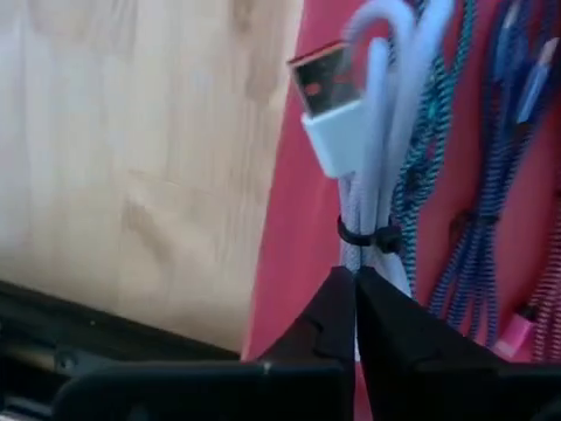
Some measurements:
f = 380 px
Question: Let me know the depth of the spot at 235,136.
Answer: roughly 17.0 centimetres

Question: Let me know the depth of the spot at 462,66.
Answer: roughly 12.1 centimetres

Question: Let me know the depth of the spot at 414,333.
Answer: roughly 6.5 centimetres

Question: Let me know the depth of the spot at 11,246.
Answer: roughly 23.4 centimetres

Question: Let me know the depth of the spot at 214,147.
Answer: roughly 17.5 centimetres

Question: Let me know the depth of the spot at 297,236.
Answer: roughly 15.3 centimetres

